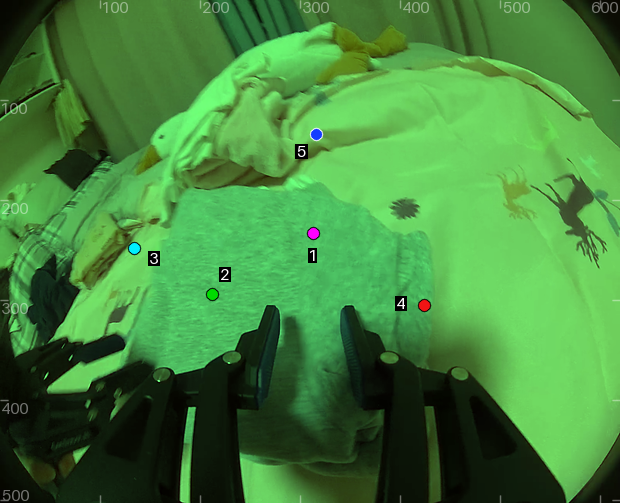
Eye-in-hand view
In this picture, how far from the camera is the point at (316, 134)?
Maybe 317 millimetres.
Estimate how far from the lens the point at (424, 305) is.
Somewhere near 118 millimetres.
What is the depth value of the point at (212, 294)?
It's roughly 164 millimetres from the lens.
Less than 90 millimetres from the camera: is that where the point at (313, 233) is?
no
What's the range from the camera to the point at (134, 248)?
I'd estimate 388 millimetres.
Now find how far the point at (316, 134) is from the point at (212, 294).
Just about 268 millimetres.
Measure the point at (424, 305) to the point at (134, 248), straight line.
About 504 millimetres, straight-line.
